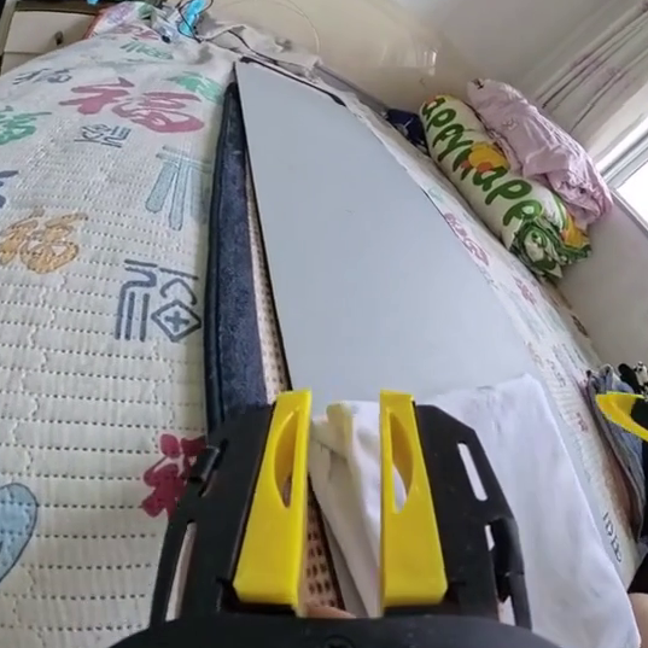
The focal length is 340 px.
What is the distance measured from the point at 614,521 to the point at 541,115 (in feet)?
7.33

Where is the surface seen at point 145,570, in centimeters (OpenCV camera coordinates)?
(-11.9, 15.0, 16.2)

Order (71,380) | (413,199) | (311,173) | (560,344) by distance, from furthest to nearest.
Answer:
(560,344), (413,199), (311,173), (71,380)

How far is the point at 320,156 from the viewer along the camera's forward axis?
755 millimetres

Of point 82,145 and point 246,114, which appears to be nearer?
point 82,145

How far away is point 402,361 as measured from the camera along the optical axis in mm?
402

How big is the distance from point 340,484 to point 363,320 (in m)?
0.23

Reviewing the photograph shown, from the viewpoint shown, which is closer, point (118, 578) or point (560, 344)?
point (118, 578)

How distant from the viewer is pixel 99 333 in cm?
24.9

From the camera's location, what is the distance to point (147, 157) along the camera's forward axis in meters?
0.44

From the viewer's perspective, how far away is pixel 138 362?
25.3cm

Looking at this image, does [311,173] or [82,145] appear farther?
[311,173]

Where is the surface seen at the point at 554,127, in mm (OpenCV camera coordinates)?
(1355, -1278, 1630)

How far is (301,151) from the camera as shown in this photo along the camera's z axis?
0.71 metres

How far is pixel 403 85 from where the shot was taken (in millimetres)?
2369

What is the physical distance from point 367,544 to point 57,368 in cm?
26.4

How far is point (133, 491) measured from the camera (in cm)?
19.2

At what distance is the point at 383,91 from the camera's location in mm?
2391

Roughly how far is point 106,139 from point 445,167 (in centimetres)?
205.4

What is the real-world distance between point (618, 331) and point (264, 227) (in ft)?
7.35

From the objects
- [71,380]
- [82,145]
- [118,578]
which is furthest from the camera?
[82,145]

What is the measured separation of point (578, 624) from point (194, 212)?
746 mm

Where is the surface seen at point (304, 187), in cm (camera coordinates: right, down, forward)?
(-3.5, -24.0, 58.2)
